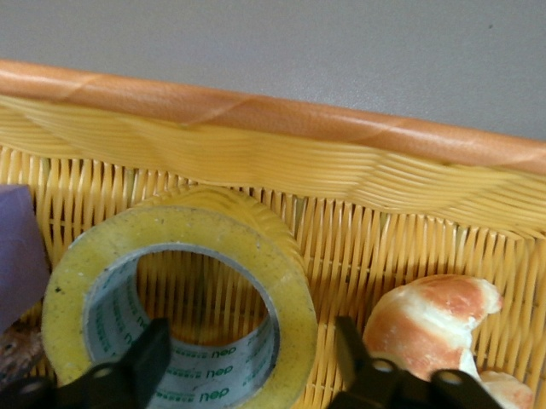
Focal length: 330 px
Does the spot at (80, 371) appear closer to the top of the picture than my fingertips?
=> No.
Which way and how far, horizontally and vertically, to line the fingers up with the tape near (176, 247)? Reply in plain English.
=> The planar move that aligns the end effector with the tape near (176, 247) is 2.7 centimeters left and 4.8 centimeters up.
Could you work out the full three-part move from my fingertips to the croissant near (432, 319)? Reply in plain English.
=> To touch the croissant near (432, 319), the robot must shift its gripper 8.0 centimeters right, 1.2 centimeters up and 1.9 centimeters back.
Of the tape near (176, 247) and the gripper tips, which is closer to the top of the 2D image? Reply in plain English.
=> The tape near (176, 247) is closer to the top edge than the gripper tips.
